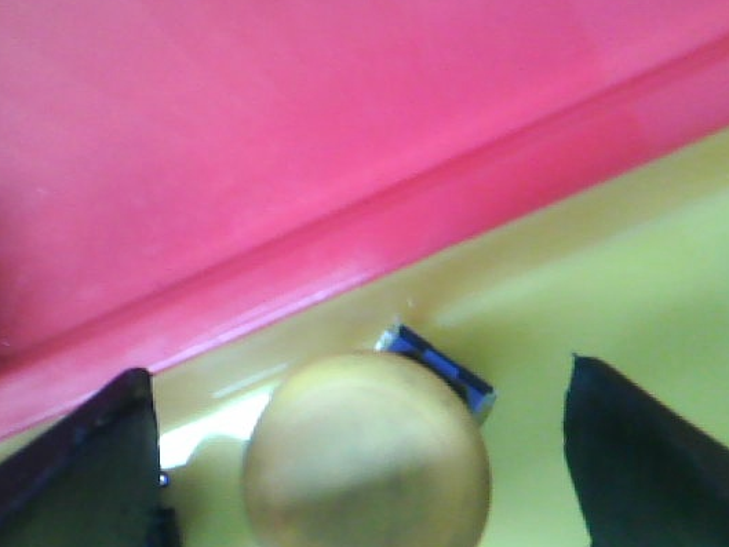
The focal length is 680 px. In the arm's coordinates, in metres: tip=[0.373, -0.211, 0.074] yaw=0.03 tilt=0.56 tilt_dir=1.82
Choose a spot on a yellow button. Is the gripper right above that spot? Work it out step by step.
Yellow button: at (367, 460)
Spot straight below the gripper: (375, 416)
Error right in the picture ≈ 0.001 m
Error up in the picture ≈ -0.005 m
Picture right, in the arm's axes = (cos(yaw), sin(yaw)) = (cos(0.03), sin(0.03)) = (1.000, 0.030)
Picture up, in the arm's axes = (-sin(yaw), cos(yaw)) = (-0.030, 1.000)
Move = error right × picture right + error up × picture up = 0.001 × (1.000, 0.030) + (-0.005) × (-0.030, 1.000) = (0.001, -0.005) m
Target = tip + move = (0.373, -0.211) + (0.001, -0.005) = (0.374, -0.216) m
Length of the move = √(0.001² + (-0.005)²) = 0.005 m
Lined up (within 0.02 m)? 0.005 < 0.02, so yes
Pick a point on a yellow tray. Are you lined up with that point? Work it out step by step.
Yellow tray: at (638, 274)
Spot straight below the gripper: (375, 416)
Error right in the picture ≈ 0.059 m
Error up in the picture ≈ 0.029 m
Picture right, in the arm's axes = (cos(yaw), sin(yaw)) = (cos(0.03), sin(0.03)) = (1.000, 0.030)
Picture up, in the arm's axes = (-sin(yaw), cos(yaw)) = (-0.030, 1.000)
Move = error right × picture right + error up × picture up = 0.059 × (1.000, 0.030) + 0.029 × (-0.030, 1.000) = (0.058, 0.031) m
Target = tip + move = (0.373, -0.211) + (0.058, 0.031) = (0.431, -0.180) m
Length of the move = √(0.058² + 0.031²) = 0.066 m
Lined up (within 0.02 m)? 0.066 ≥ 0.02, so no
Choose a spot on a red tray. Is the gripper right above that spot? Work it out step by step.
Red tray: at (266, 94)
Spot straight below the gripper: (375, 416)
Error right in the picture ≈ -0.036 m
Error up in the picture ≈ 0.086 m
Picture right, in the arm's axes = (cos(yaw), sin(yaw)) = (cos(0.03), sin(0.03)) = (1.000, 0.030)
Picture up, in the arm's axes = (-sin(yaw), cos(yaw)) = (-0.030, 1.000)
Move = error right × picture right + error up × picture up = -0.036 × (1.000, 0.030) + 0.086 × (-0.030, 1.000) = (-0.039, 0.085) m
Target = tip + move = (0.373, -0.211) + (-0.039, 0.085) = (0.334, -0.126) m
Length of the move = √((-0.039)² + 0.085²) = 0.094 m
Lined up (within 0.02 m)? 0.094 ≥ 0.02, so no
